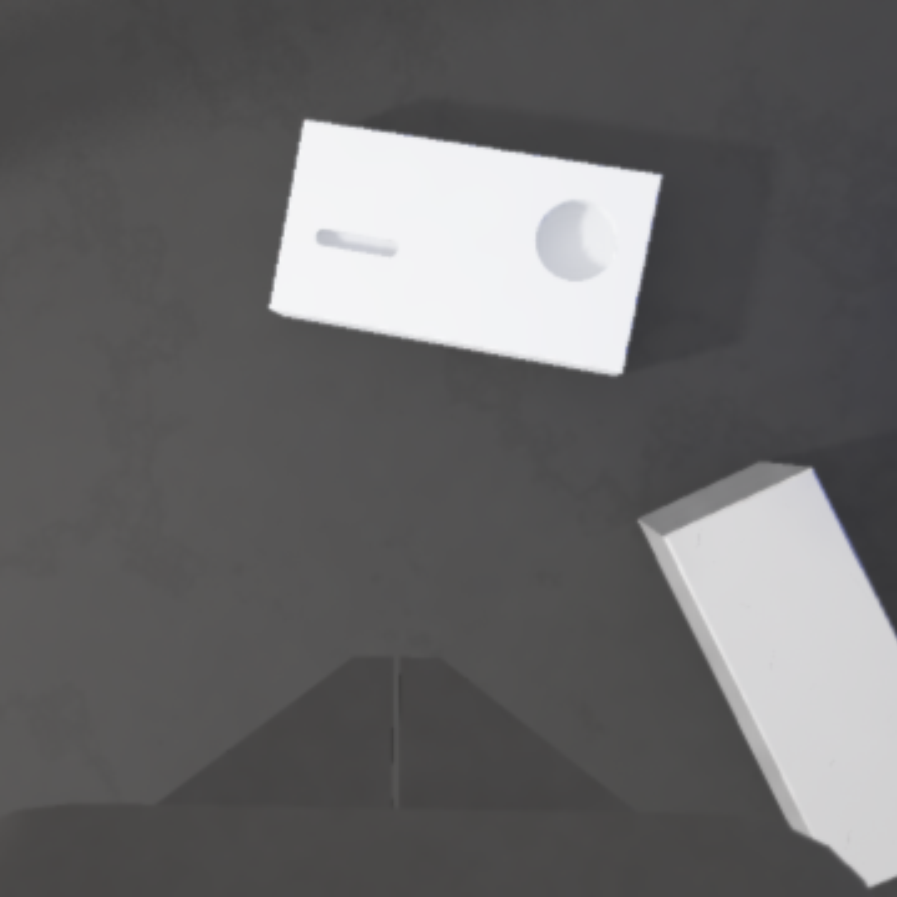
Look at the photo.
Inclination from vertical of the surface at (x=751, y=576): 90 deg
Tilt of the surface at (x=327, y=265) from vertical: 90 deg
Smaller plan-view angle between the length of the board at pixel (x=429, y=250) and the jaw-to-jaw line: 10 deg
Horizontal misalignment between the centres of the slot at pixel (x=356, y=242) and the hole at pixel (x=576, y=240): 7 cm
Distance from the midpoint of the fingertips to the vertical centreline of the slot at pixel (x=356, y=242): 10 cm
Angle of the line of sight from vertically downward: 4 deg
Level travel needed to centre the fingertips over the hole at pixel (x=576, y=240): 10 cm
